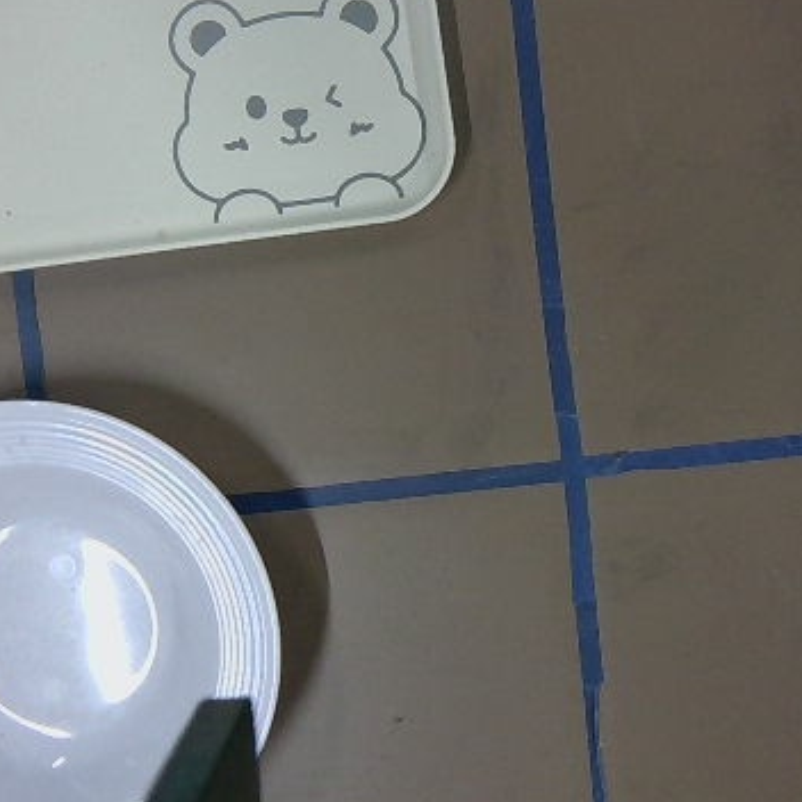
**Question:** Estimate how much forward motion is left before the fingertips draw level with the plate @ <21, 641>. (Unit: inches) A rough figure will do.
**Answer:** 13

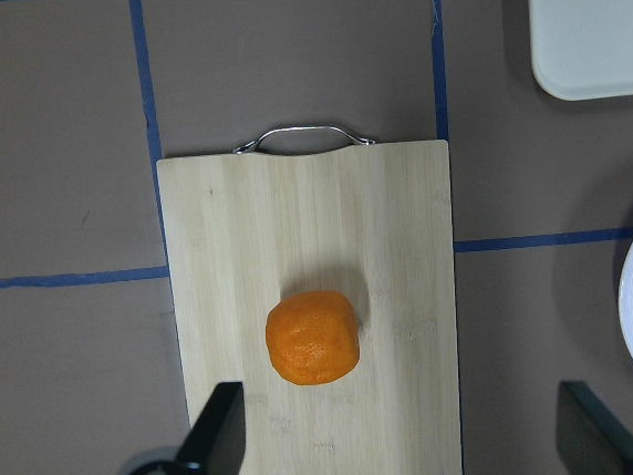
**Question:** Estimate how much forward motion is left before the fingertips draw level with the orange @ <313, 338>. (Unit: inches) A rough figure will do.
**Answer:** 8

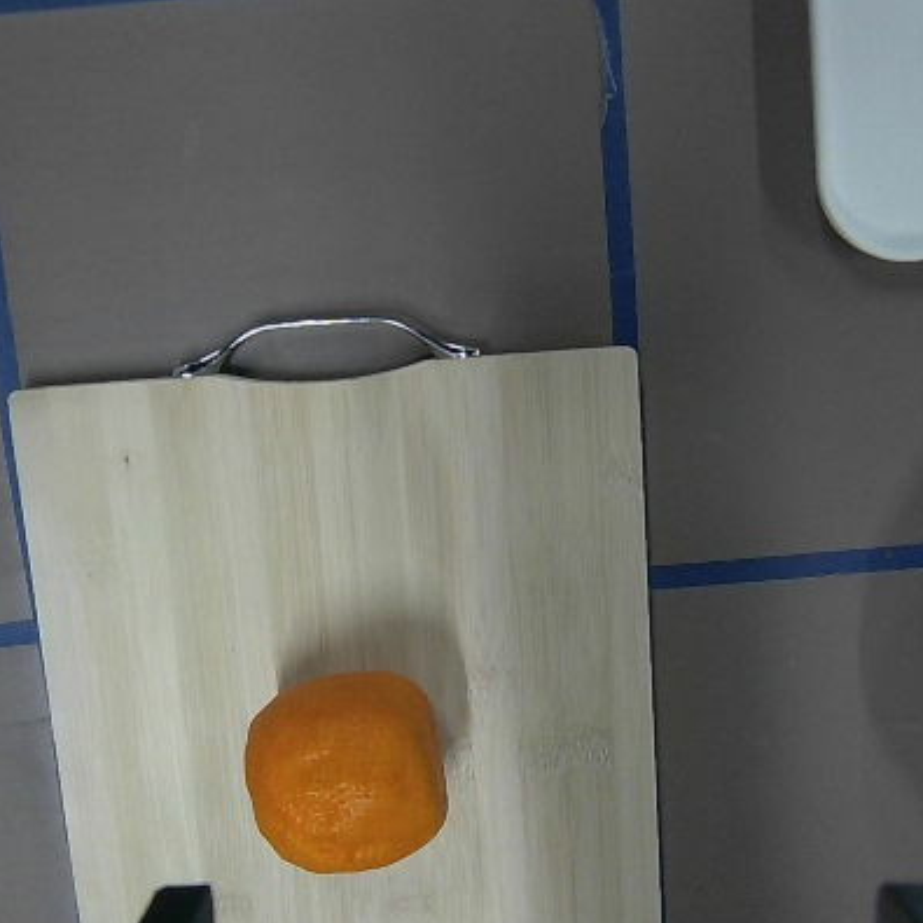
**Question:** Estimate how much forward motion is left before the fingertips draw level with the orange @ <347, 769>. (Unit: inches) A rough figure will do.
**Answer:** 8

